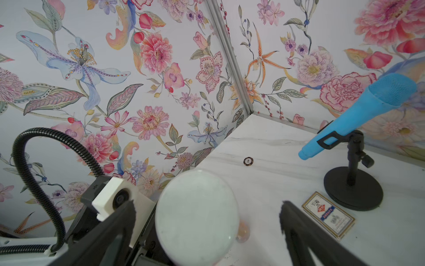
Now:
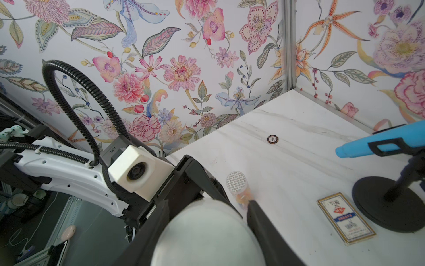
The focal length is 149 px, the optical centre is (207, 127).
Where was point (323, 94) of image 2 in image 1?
[276, 112]
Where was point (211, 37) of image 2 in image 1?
[172, 86]
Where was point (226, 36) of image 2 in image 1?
[185, 82]
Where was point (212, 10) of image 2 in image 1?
[169, 65]
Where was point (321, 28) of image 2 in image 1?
[257, 65]
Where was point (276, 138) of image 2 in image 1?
[251, 159]
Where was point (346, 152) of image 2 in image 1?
[305, 153]
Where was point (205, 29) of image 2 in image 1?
[166, 80]
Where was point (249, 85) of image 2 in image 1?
[215, 118]
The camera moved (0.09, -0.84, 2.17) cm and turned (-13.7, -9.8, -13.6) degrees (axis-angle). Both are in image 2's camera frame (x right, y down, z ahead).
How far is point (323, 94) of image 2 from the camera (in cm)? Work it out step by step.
Same point in image 1: (276, 112)
Lens distortion: small
Corrected for the turn = (276, 112) rotated by (13.7, 9.8, 13.6) degrees = (320, 94)
Parallax in x = 320 − 323 = -3 px, too small to triangulate
Estimated depth ≈ 60.9 cm
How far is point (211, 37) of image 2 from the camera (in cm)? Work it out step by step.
Same point in image 1: (172, 86)
Lens distortion: small, but non-square pixels can throw off triangulation
Estimated depth ≈ 57.4 cm
